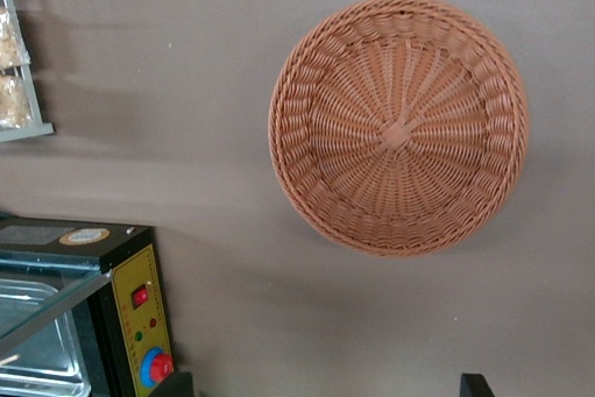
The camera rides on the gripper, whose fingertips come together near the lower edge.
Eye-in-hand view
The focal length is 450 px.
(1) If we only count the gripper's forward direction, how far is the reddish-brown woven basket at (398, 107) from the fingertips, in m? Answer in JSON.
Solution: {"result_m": 0.408}
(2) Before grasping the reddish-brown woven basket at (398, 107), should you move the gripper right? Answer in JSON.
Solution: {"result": true}
